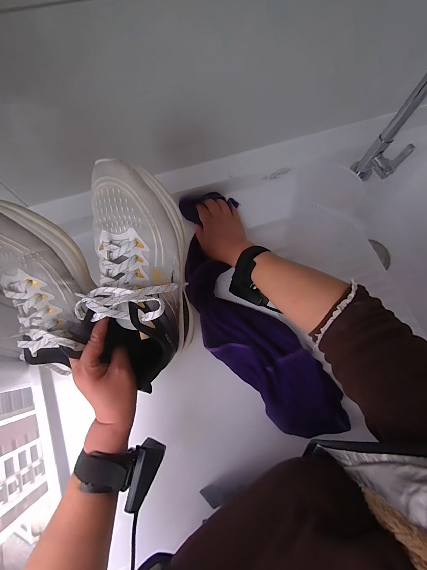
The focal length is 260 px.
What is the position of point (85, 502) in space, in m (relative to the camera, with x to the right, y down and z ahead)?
(-0.133, 0.225, 0.266)

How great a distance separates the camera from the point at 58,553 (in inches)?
9.61

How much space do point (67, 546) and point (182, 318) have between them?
0.824 feet

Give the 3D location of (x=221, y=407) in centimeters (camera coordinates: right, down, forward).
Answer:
(1.5, 22.2, 46.7)

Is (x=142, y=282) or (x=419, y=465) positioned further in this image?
(x=142, y=282)

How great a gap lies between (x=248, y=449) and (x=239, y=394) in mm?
86

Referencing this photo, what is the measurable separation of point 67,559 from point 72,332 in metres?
0.215

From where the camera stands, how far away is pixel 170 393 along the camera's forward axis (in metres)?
0.463

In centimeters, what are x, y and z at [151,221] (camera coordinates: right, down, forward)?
(-7.1, -7.3, 29.3)

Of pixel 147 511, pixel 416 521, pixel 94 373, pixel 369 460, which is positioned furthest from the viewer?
pixel 147 511

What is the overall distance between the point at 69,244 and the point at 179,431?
1.144 ft

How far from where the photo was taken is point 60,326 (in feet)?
0.991

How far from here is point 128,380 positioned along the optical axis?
1.002 ft

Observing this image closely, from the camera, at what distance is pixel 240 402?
0.469 m

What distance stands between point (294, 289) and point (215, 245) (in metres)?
0.188

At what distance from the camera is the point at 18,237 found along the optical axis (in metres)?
0.273

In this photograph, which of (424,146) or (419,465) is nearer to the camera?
(419,465)

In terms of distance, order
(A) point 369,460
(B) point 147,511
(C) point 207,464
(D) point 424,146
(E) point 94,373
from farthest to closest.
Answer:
(D) point 424,146 > (C) point 207,464 > (B) point 147,511 > (E) point 94,373 > (A) point 369,460

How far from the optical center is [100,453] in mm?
285

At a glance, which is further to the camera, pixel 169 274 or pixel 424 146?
pixel 424 146

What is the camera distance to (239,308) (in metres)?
0.471

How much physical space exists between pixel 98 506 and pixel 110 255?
0.269 m

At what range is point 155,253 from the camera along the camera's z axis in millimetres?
309
